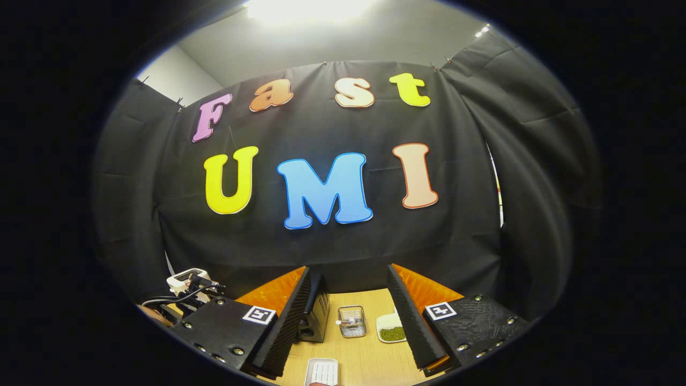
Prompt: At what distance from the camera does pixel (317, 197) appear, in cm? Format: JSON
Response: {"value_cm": 63.1}

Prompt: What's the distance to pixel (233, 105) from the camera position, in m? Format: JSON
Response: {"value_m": 0.643}

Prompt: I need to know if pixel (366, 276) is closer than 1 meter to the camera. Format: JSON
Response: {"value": true}

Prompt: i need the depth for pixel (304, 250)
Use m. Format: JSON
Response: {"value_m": 0.628}

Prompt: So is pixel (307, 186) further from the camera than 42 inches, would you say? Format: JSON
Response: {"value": false}

